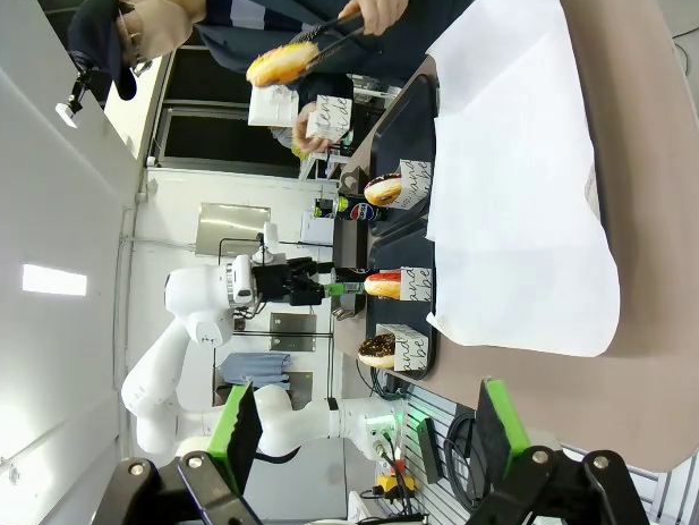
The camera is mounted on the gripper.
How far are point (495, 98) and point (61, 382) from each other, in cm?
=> ~316.1 cm
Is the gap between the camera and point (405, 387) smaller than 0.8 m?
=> nope
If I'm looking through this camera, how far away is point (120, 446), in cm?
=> ~313.4 cm
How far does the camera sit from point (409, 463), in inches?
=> ~38.9 in
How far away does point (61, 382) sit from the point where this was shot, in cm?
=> ~237.3 cm
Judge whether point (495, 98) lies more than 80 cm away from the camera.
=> nope
